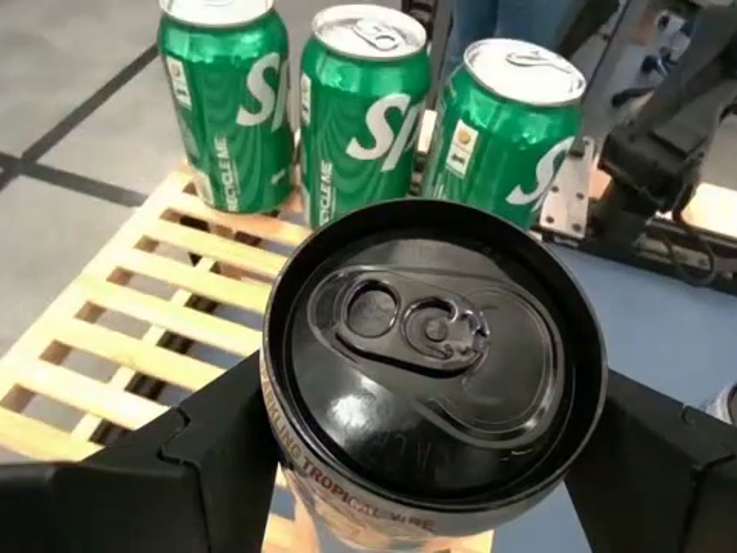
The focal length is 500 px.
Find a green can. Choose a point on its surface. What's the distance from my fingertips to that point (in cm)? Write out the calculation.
Where the fingertips would meet: at (414, 368), depth ≈ 11.0 cm
Green can: at (221, 36), depth ≈ 23.5 cm
Forward = object depth − fingertip depth = 23.5 − 11.0 = 12.5 cm
Right of the fingertips ≈ -8.0 cm
Down from the fingertips ≈ -13.6 cm
Straight-line distance = √(forward² + right² + down²) = √(12.5² + (-8.0)² + (-13.6)²) = 20.1 cm
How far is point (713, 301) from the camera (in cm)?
53.0
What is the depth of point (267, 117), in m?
0.267
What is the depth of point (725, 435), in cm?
6.5
